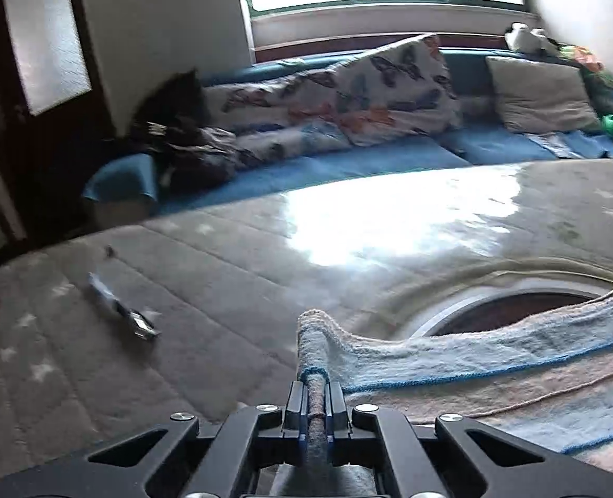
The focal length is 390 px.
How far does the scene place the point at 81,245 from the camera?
42.7 cm

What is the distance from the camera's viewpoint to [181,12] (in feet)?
5.259

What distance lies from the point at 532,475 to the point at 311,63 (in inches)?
73.94

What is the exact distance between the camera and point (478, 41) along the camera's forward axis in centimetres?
194.7

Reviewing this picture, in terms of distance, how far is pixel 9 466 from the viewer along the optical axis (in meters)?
0.170

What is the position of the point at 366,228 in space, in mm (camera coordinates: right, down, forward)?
(53, -19, 345)

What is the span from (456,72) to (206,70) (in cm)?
122.4

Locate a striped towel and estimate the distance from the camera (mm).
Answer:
(548, 363), 175 mm

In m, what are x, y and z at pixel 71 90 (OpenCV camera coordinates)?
(-1.481, -1.055, 2.015)

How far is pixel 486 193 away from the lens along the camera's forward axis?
1.226ft

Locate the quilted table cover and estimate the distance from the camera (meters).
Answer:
[155, 306], 0.294 meters

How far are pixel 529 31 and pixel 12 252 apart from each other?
3421 millimetres

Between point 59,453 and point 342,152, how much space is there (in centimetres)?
147.1

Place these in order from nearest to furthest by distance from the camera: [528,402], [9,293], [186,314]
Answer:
[528,402] < [186,314] < [9,293]

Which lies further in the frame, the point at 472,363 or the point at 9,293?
the point at 9,293

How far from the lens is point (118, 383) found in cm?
22.7

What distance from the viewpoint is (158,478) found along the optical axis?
64mm

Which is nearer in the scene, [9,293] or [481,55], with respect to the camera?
[9,293]

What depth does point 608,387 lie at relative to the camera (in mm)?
154
